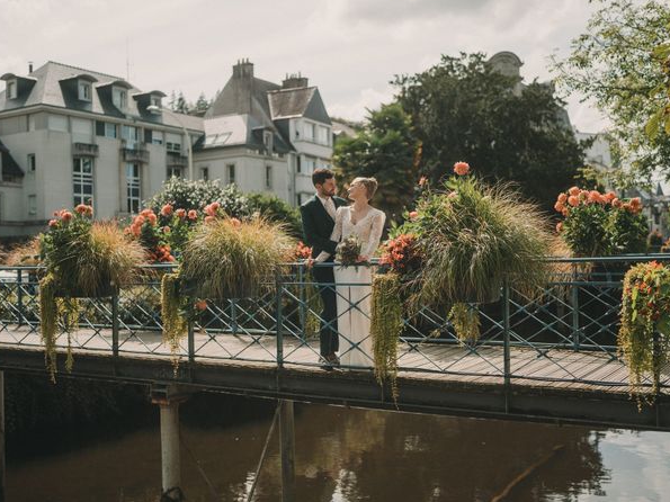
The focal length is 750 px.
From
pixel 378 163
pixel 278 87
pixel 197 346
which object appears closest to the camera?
pixel 197 346

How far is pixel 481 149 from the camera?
121 ft

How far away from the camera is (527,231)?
6.87m

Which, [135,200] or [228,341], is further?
[135,200]

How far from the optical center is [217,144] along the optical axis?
56.3 metres

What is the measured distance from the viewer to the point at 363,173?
34.7 metres

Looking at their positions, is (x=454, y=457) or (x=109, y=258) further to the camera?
(x=454, y=457)

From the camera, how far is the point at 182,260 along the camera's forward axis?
8.50 m

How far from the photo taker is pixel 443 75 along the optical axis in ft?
124

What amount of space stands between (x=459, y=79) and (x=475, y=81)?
800mm

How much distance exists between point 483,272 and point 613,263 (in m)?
5.00

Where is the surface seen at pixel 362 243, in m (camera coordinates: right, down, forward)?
(0.28, -0.08, 7.81)

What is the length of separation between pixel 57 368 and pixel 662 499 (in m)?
9.91

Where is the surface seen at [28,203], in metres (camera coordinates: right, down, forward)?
(-19.13, -2.99, 46.71)

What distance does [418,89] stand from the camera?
37841mm

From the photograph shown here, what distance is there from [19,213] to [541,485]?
4084 cm

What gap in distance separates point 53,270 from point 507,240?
585 centimetres

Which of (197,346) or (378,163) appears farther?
(378,163)

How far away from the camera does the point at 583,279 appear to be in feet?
36.5

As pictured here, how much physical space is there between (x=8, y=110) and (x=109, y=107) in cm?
645

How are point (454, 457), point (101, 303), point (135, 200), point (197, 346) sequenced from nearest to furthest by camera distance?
point (197, 346)
point (101, 303)
point (454, 457)
point (135, 200)

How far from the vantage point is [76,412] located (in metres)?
17.8

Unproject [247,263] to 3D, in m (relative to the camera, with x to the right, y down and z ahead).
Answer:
(-0.96, 0.14, 8.15)
